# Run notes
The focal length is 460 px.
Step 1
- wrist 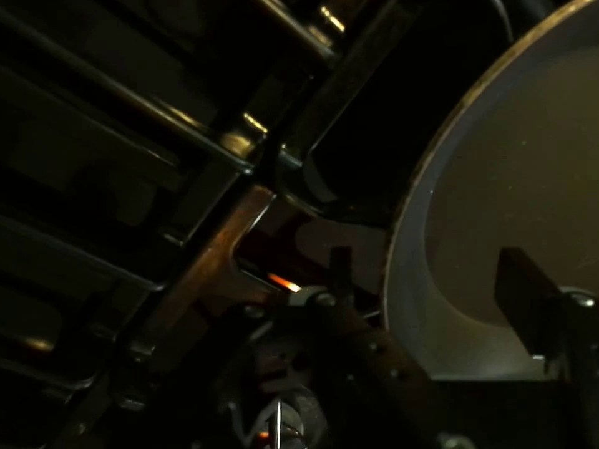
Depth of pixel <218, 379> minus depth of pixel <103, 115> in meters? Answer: -0.095
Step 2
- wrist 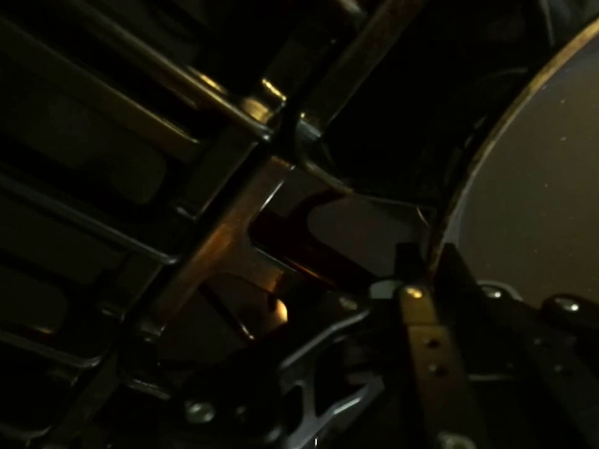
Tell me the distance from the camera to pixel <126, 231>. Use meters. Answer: 0.180
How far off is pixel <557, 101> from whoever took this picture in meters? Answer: 0.158
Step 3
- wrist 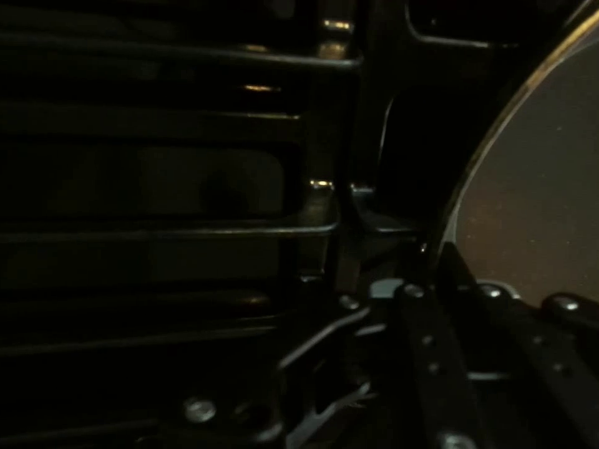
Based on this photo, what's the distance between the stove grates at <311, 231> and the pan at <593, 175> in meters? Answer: 0.121
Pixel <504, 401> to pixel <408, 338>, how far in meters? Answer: 0.022
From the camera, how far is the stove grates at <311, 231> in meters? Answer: 0.184
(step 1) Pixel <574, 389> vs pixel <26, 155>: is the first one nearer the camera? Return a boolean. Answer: true
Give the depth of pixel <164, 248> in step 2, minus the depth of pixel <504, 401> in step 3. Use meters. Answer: 0.102
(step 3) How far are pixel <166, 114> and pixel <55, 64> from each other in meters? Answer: 0.039
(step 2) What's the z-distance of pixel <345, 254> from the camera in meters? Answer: 0.234
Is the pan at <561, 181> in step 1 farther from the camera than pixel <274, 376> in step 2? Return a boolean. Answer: true
